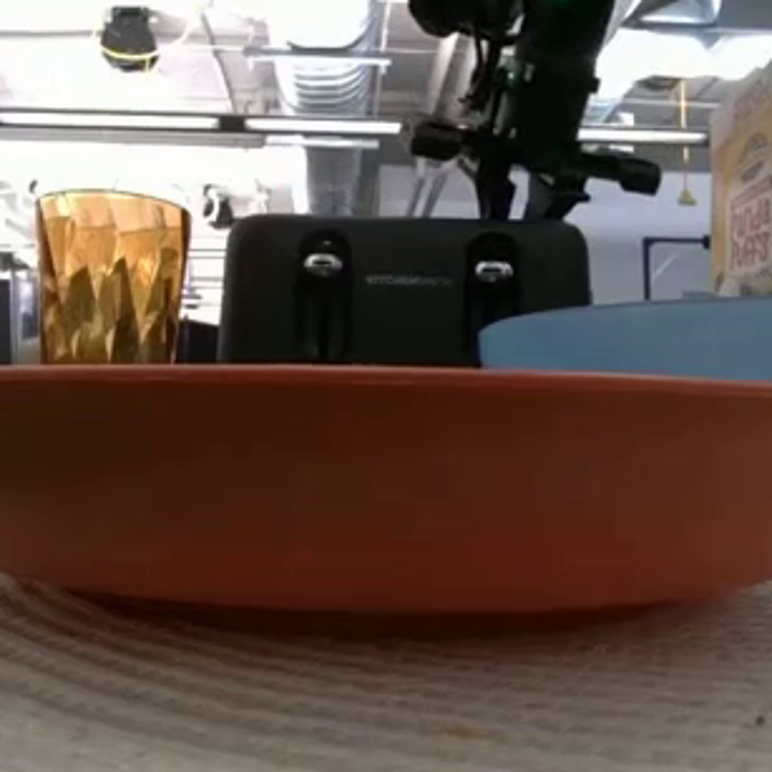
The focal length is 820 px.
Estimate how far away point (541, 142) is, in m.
0.550
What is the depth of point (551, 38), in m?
0.526
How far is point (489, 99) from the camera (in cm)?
59.9
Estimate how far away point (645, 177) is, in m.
0.568
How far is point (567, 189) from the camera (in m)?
0.581
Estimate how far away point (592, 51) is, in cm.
53.1
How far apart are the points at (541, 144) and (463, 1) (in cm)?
11.0
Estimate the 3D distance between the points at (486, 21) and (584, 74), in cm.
7.6
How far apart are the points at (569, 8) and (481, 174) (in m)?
0.116
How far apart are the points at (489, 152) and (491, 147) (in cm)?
2.0
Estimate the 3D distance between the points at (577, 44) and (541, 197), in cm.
11.0
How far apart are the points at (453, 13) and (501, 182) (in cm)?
12.0
